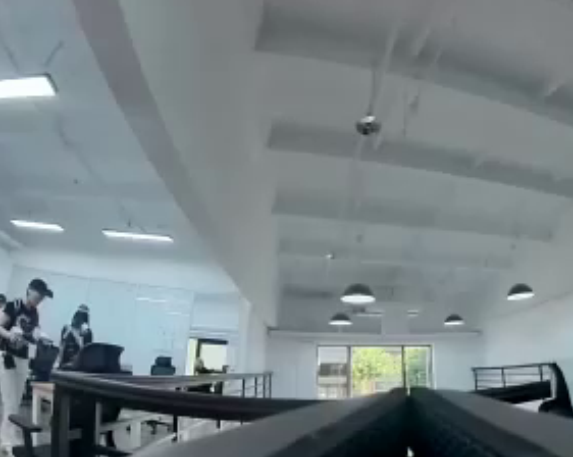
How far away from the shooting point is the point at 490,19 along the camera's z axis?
1.846 meters

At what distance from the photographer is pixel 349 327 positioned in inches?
257.70

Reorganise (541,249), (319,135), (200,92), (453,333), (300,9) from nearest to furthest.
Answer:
1. (200,92)
2. (300,9)
3. (319,135)
4. (541,249)
5. (453,333)

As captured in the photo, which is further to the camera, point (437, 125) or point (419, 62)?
point (437, 125)

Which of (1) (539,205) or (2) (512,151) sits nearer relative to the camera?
(2) (512,151)

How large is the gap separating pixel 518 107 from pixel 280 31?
2.399 m

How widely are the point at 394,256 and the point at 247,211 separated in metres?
3.191

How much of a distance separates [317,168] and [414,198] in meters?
1.666

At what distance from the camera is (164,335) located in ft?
17.752

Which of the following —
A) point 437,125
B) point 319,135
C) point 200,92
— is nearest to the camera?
point 200,92

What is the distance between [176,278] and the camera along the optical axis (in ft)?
19.586

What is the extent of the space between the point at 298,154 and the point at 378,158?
41.58 inches

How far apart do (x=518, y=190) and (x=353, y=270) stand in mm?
3722

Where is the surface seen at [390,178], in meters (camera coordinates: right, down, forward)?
(1.457, -0.738, 4.219)

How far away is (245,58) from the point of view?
2.558 meters

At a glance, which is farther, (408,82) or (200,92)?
(408,82)

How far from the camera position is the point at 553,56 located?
1.864 meters

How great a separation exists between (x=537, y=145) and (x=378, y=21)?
2608mm

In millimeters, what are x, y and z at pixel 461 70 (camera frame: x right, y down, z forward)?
(1550, -1554, 2391)

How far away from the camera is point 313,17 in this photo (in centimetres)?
236.1

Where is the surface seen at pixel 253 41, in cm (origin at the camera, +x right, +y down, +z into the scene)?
(-36.9, -161.7, 258.8)

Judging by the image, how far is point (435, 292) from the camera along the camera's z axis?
614.1cm

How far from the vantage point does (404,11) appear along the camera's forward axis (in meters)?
2.071
